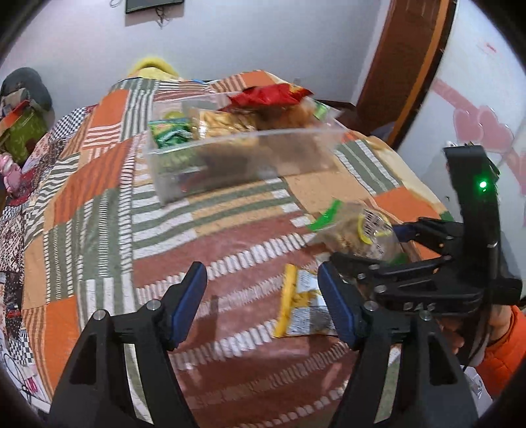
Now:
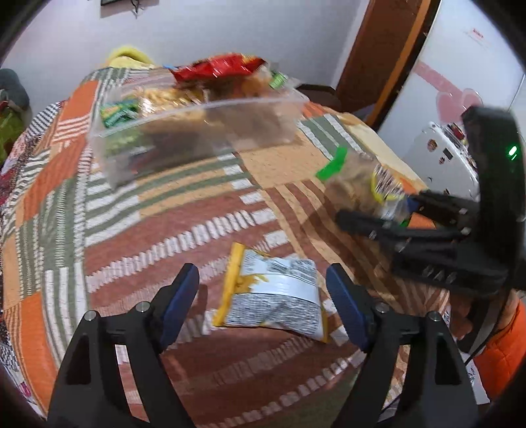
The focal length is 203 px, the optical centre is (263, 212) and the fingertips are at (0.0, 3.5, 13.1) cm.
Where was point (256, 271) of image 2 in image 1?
[312, 288]
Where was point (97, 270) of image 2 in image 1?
[151, 283]
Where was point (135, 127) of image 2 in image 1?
[191, 148]
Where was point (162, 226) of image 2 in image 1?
[220, 244]
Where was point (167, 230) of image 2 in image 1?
[225, 248]
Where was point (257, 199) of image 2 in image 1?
[306, 222]
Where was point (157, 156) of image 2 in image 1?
[207, 176]
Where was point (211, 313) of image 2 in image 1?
[271, 323]
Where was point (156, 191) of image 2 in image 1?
[210, 210]
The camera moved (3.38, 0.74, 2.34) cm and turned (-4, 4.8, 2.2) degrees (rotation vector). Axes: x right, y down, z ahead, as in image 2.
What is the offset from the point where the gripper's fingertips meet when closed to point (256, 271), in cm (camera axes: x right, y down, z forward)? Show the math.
In image 1: (312, 288)
Lens distortion: too large to triangulate
Depth by eye ≈ 13.5 cm
Right of the camera = (x - centre x) · depth / focal length = (256 - 263) · 13.5 / 203 = -0.5 cm
Down from the camera = (y - centre y) · depth / focal length = (271 - 212) · 13.5 / 203 = 3.9 cm
From the fingertips = (right, down, depth) - fingertips = (-0.5, 3.9, 13.5) - (0.0, 3.5, 13.1) = (-0.5, 0.4, 0.4) cm
Between the fingers? yes
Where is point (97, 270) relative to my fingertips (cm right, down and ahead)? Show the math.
In image 1: (151, 283)
Lens distortion: too large to triangulate
Depth by eye ≈ 13.4 cm
Right of the camera ≈ -15.3 cm
Down from the camera ≈ 5.4 cm
From the fingertips = (right, down, depth) - fingertips = (-15.3, 5.4, 13.4) - (0.0, 3.5, 13.1) = (-15.3, 1.9, 0.3) cm
Between the fingers? no
